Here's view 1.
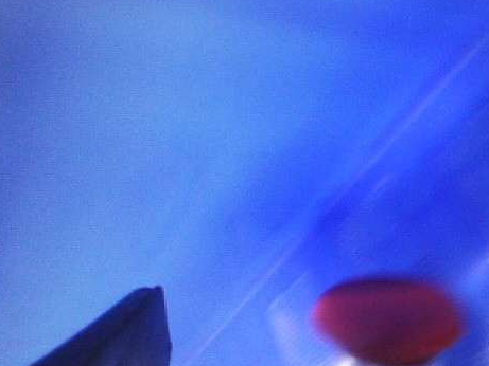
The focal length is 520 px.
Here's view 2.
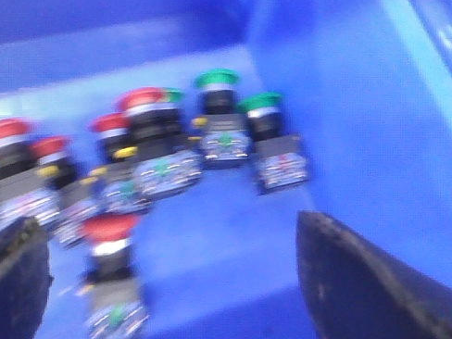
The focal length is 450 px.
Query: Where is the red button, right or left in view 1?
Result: Right
